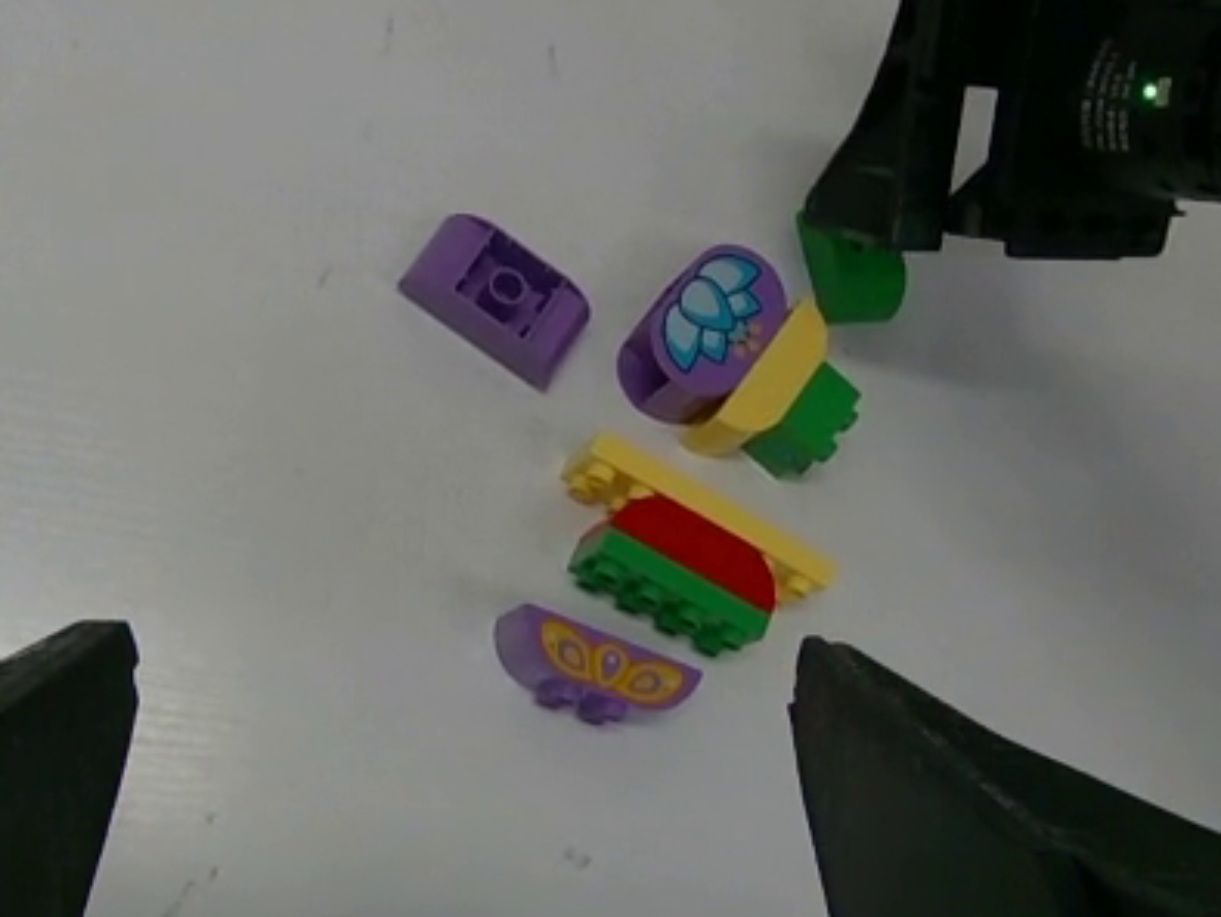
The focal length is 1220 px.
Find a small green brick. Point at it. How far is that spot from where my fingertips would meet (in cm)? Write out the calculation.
Where the fingertips would meet: at (455, 659), depth ≈ 14.9 cm
Small green brick: at (813, 425), depth ≈ 42.7 cm
Forward = object depth − fingertip depth = 42.7 − 14.9 = 27.8 cm
Right of the fingertips ≈ 11.4 cm
Down from the fingertips ≈ -5.1 cm
Straight-line distance = √(forward² + right² + down²) = √(27.8² + 11.4² + (-5.1)²) = 30.5 cm
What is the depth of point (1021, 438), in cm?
49.3
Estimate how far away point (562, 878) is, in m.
0.394
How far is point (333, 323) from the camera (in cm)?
41.3
